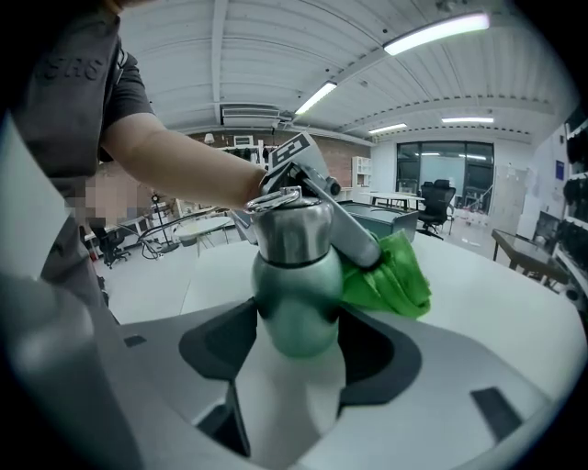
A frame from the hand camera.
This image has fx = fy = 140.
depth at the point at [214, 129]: 2.72 meters.
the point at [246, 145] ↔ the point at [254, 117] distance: 0.74 meters.
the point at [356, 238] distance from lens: 0.10 meters.
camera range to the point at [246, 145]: 2.79 meters.
